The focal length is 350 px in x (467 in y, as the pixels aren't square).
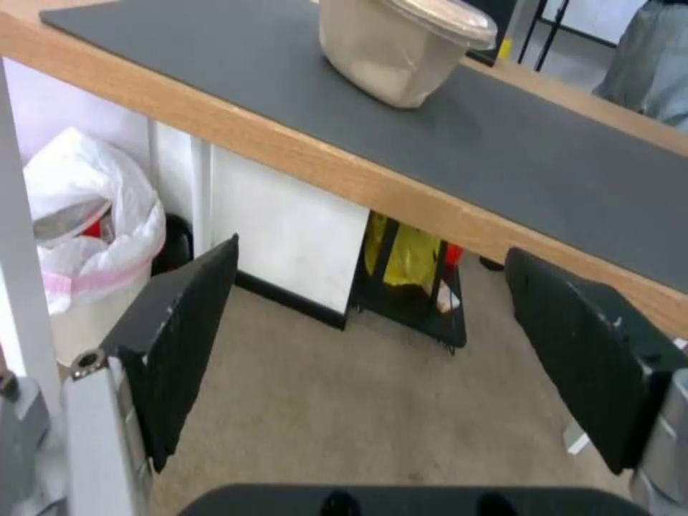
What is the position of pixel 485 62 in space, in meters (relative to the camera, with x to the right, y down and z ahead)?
(0.245, -0.255, 0.598)

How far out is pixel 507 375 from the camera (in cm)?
129.4

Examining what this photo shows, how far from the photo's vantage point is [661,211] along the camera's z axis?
0.318 metres

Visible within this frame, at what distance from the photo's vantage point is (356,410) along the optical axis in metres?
1.053

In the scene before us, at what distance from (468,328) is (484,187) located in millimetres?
1239

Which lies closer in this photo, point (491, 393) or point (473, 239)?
point (473, 239)

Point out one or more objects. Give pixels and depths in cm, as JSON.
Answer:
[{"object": "lined waste bin", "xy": [86, 236], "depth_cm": 74.4}]

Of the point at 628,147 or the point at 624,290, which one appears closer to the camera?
the point at 624,290

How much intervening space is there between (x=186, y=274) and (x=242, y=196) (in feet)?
3.445

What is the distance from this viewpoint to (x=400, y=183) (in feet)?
0.749

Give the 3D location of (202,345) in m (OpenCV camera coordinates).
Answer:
(-0.040, 0.018, 0.101)

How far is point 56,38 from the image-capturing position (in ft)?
0.751

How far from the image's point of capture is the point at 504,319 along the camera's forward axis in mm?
1511

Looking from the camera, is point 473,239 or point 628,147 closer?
point 473,239

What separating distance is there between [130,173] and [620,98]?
4.893ft

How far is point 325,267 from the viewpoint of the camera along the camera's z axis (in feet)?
3.845

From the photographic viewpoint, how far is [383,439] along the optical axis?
101.3 centimetres

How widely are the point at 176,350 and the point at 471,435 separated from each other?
45.70 inches
